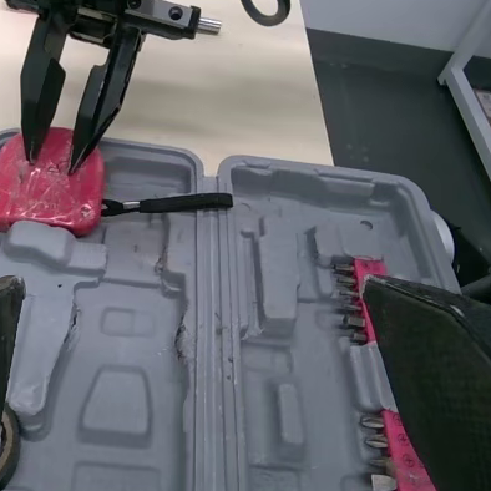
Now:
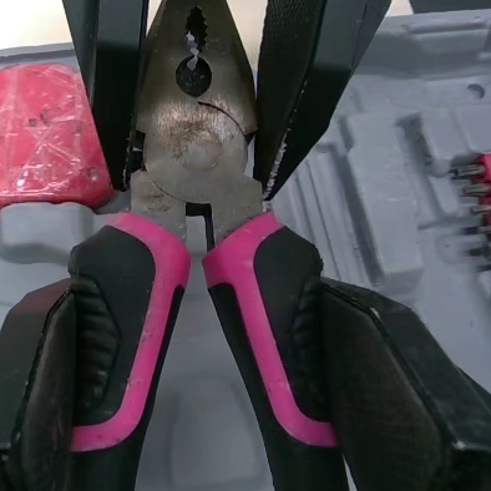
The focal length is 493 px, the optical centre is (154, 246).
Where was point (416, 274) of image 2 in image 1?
[290, 325]
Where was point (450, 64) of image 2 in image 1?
[348, 202]
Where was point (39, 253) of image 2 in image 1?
[31, 256]
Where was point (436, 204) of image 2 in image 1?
[317, 286]
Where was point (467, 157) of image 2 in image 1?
[343, 258]
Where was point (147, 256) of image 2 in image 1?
moved
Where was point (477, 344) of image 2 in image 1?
[327, 382]
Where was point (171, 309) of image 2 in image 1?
moved
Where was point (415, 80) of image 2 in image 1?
[322, 208]
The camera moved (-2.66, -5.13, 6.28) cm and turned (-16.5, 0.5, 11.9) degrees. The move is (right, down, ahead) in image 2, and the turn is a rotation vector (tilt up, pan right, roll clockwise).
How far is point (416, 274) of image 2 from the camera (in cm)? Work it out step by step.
In image 1: (290, 325)
Lens distortion: small
Without the rotation = (290, 325) rotated by (16.5, -0.5, -11.9) degrees = (284, 154)
Disparity in x = 284 - 416 = -132 px
Pixels from centre = 284 - 154 = 130 px
Depth = (focal length · move right - pixels from centre · move ahead) / disparity = (493 · (-2.66) - 130 · 6.28) / (-132) = (-1311.38 - 816.4) / (-132) = -2127.78 / (-132) = 16.1 cm
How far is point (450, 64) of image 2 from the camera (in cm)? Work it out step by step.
In image 1: (348, 202)
Lens distortion: small
Without the rotation = (348, 202) rotated by (16.5, -0.5, -11.9) degrees = (329, 9)
Disparity in x = 329 - 450 = -121 px
Pixels from centre = 329 - 154 = 175 px
Depth = (focal length · move right - pixels from centre · move ahead) / disparity = (493 · (-2.66) - 175 · 6.28) / (-121) = (-1311.38 - 1099) / (-121) = -2410.38 / (-121) = 19.9 cm
